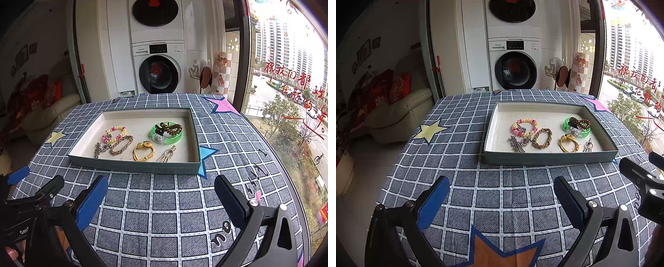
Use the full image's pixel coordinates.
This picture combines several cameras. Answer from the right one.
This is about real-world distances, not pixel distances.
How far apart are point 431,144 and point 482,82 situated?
1328 millimetres

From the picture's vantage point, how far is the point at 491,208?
0.169m

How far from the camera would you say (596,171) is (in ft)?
0.645

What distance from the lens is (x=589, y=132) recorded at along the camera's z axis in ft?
0.862

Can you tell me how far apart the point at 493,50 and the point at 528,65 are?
429 mm

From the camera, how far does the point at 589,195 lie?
0.163 metres

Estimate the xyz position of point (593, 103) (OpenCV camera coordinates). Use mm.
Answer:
(410, -167, 438)

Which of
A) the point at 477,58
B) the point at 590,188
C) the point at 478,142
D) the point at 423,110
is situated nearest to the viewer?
the point at 590,188

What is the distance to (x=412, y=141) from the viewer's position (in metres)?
0.300

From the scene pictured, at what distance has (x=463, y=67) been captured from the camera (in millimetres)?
1054

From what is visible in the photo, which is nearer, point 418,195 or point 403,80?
point 418,195

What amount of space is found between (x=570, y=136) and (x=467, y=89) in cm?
125.1

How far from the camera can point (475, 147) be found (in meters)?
0.273

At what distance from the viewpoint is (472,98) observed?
0.497 m

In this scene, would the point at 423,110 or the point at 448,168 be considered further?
the point at 423,110

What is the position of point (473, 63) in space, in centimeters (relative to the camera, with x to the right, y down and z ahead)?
(-31.8, -88.9, 124.4)

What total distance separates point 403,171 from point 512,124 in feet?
0.988
